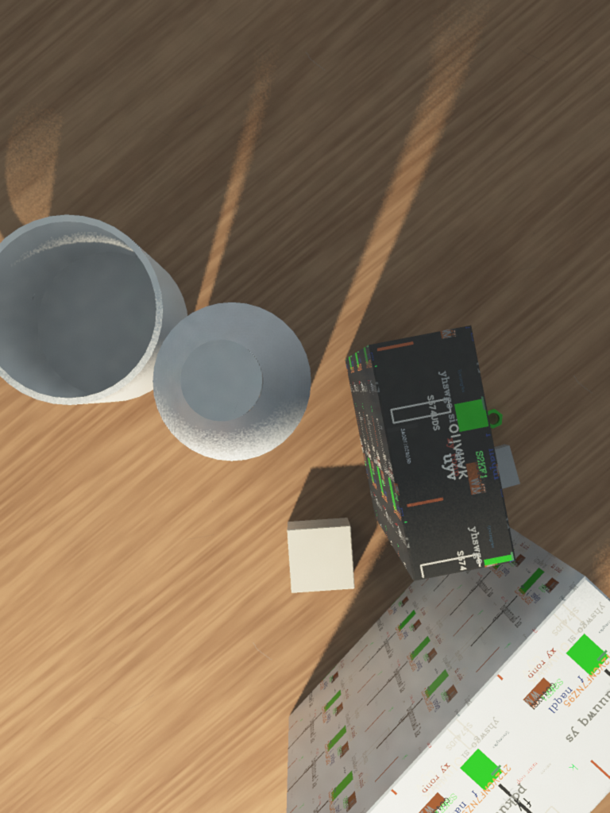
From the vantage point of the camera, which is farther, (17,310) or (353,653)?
(353,653)

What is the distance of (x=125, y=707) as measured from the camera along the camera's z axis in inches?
22.77

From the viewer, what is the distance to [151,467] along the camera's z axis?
0.576 metres

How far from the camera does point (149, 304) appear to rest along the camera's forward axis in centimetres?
57.1

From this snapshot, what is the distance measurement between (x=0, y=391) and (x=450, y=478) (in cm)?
29.7

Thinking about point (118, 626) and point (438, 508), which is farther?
point (118, 626)

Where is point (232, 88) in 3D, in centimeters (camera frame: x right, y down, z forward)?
(-4.1, -17.8, 57.3)

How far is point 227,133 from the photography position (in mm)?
573

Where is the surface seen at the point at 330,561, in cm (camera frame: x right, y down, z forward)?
(1.3, 8.3, 54.4)

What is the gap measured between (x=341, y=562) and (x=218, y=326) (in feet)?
0.598

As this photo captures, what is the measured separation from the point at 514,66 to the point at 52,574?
1.266 feet

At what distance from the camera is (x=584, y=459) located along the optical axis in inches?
22.75

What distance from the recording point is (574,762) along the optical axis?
0.369 metres

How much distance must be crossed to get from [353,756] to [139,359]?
9.86 inches

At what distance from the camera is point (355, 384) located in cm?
52.0

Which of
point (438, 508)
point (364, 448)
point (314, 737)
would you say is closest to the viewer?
point (438, 508)

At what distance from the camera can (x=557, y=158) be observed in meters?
0.575

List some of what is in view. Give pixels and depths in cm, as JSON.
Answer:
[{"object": "bottle", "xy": [231, 381], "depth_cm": 37.5}]
